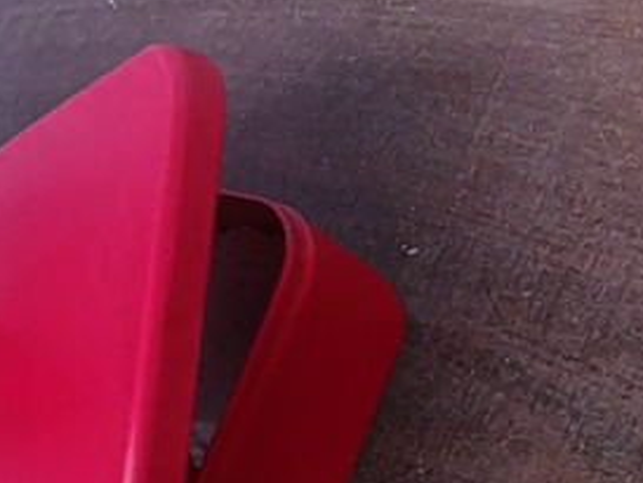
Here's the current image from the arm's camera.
### distance from camera to point x=206, y=177 (mm)? No need to be exact. Number only.
165

### Given point x=582, y=371 and point x=552, y=104, return the one closer to the camera.
point x=582, y=371

### What is the distance between point x=130, y=31 and point x=552, y=104, measured point to point (mm)? No need to be exact. Number only.
242

